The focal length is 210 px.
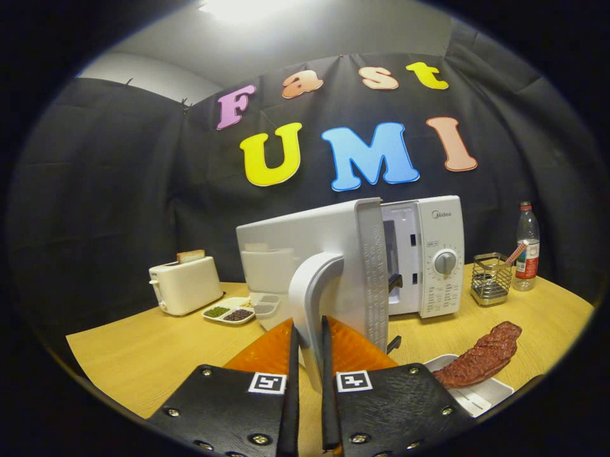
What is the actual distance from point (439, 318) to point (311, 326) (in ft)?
1.060

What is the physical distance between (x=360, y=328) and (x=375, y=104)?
0.953m

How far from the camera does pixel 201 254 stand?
23.00 inches

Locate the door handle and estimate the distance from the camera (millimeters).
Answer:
(314, 285), 113 millimeters

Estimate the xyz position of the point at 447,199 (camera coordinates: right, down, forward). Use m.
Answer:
(0.211, -0.052, 0.258)

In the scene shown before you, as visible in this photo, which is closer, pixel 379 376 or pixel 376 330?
pixel 379 376

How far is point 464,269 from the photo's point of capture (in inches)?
19.20

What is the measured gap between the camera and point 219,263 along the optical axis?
0.895m

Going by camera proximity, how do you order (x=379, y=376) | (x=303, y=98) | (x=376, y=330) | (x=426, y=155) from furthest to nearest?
(x=303, y=98)
(x=426, y=155)
(x=376, y=330)
(x=379, y=376)

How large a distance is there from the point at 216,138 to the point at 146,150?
40.9cm

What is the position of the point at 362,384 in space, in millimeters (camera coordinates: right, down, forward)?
(21, 66, 53)

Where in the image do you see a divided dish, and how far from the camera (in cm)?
(230,311), 45.9 cm

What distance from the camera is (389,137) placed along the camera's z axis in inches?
27.58

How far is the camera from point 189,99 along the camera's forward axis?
40.26 inches

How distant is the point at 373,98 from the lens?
28.13 inches

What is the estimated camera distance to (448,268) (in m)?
0.261

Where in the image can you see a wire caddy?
(490, 278)

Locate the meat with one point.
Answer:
[480,362]

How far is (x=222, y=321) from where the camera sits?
1.360ft

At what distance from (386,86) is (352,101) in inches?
8.26

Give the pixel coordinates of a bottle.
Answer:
[531,251]

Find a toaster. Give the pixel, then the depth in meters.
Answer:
[185,285], 0.491 meters

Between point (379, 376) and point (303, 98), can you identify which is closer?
point (379, 376)
